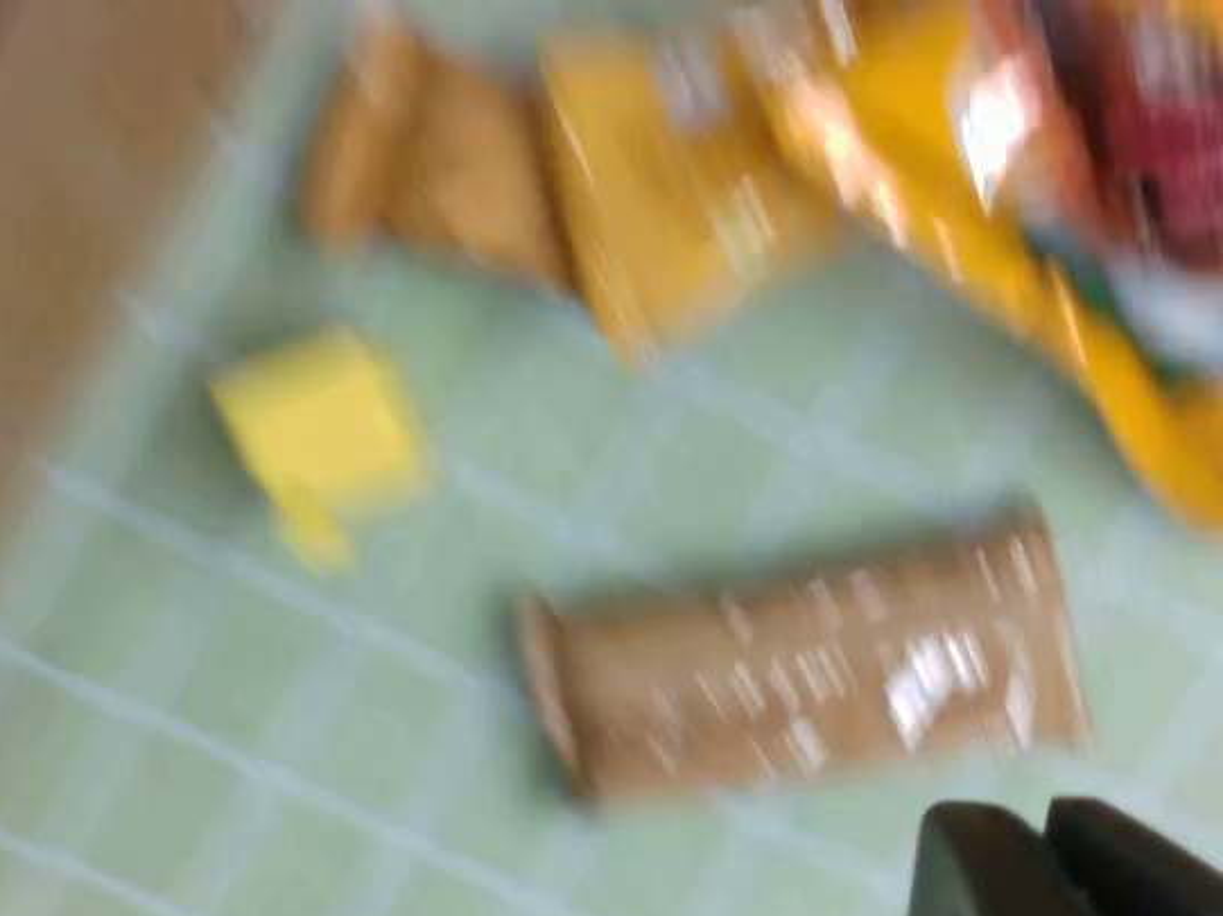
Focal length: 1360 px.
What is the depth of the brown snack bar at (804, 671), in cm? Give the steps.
Actual span: about 12.8 cm
Edges: (544, 717), (1067, 626)
Span in pixels = sqrt((1067 - 544)^2 + (717 - 626)^2) = 531 px
Depth = focal length * actual span / span in pixels = 1360 * 12.8 / 531 = 32.8 cm
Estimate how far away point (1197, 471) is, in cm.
31.7
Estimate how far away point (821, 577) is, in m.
0.329
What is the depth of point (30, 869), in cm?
35.0
